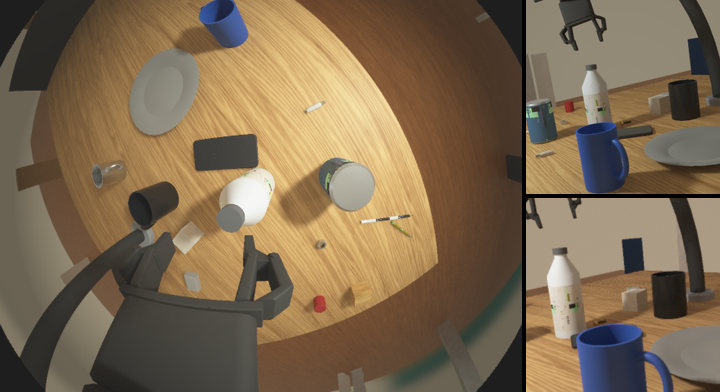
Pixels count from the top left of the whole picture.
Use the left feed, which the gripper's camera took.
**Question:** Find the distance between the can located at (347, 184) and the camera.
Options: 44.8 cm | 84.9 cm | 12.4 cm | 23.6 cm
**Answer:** 23.6 cm

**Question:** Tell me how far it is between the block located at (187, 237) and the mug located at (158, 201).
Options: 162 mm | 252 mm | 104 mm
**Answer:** 104 mm

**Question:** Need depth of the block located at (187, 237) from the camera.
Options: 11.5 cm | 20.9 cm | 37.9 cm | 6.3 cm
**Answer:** 37.9 cm

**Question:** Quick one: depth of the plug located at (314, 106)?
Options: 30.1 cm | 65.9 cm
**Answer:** 30.1 cm

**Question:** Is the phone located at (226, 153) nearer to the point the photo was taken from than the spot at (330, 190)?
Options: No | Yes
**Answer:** No

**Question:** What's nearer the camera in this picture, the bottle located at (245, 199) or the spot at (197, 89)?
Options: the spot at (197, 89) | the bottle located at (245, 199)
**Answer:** the bottle located at (245, 199)

